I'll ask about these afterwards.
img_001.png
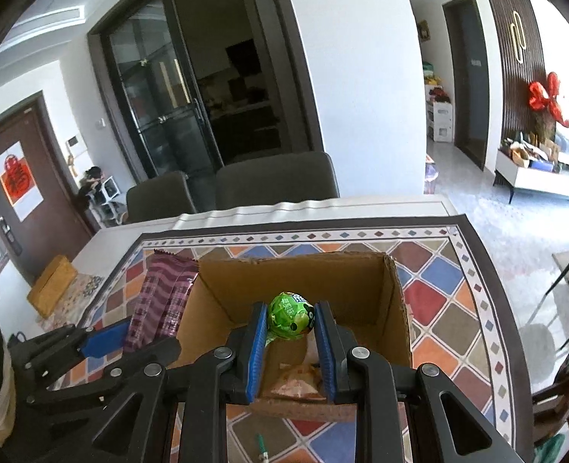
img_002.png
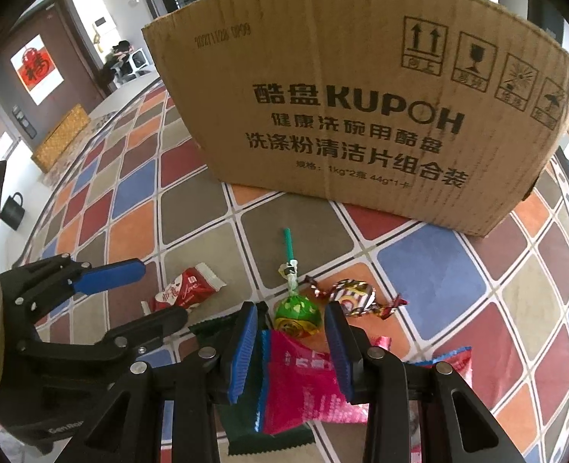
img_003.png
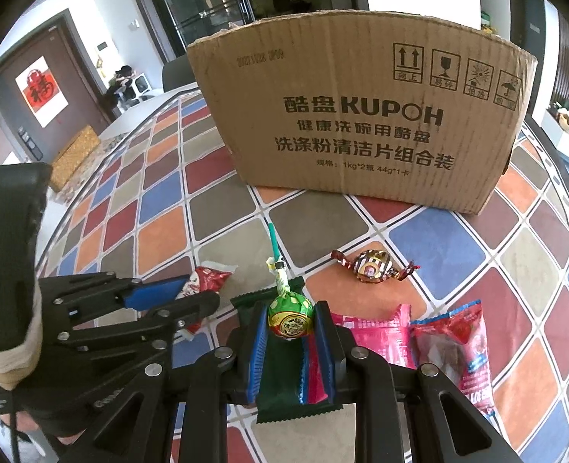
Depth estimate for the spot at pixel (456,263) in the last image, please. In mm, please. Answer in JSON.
{"result_mm": 143}
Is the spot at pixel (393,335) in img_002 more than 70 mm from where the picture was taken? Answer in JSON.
{"result": true}
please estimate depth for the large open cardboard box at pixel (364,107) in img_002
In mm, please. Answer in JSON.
{"result_mm": 93}
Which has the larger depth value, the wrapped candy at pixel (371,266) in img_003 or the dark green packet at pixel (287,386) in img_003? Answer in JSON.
{"result": "wrapped candy"}
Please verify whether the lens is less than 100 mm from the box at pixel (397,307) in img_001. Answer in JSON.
{"result": false}
